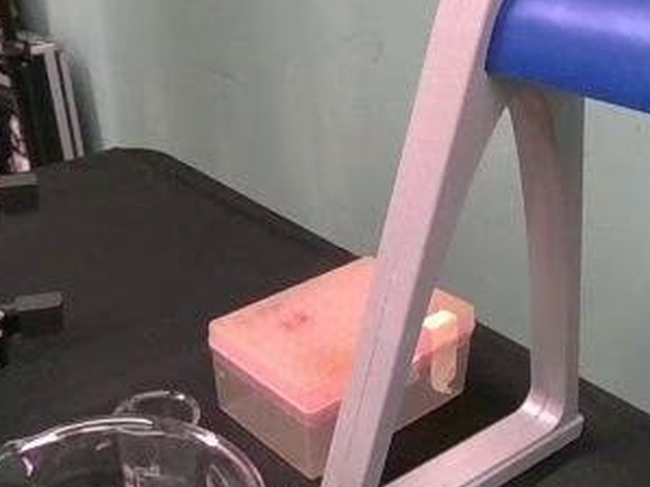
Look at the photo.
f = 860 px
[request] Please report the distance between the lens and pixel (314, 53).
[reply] 41.5 in
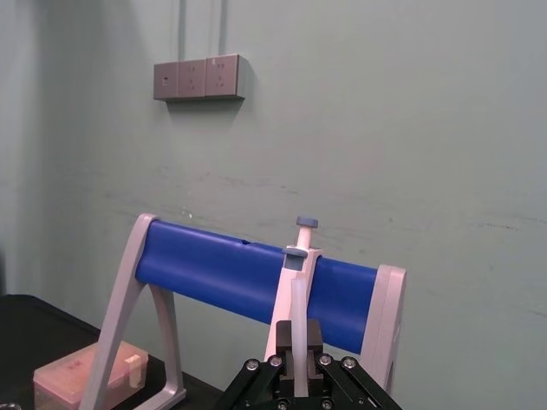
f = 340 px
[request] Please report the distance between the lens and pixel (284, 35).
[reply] 27.9 in
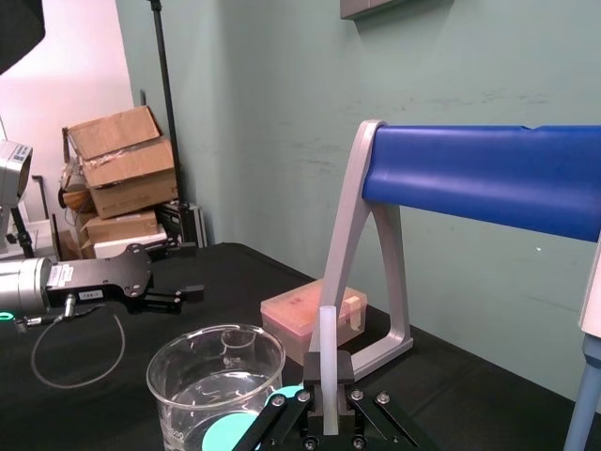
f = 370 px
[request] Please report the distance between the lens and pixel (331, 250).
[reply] 14.0 in
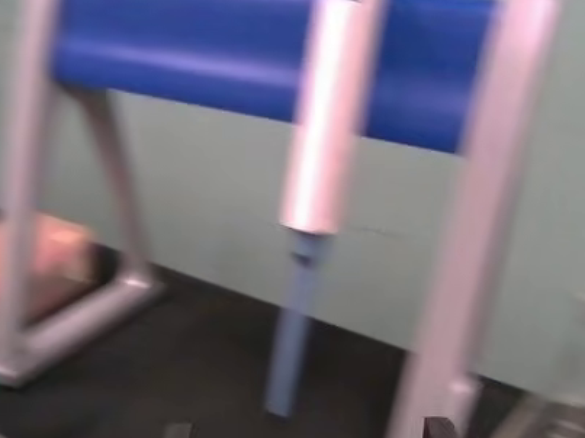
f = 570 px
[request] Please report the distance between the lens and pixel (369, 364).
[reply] 17.4 in
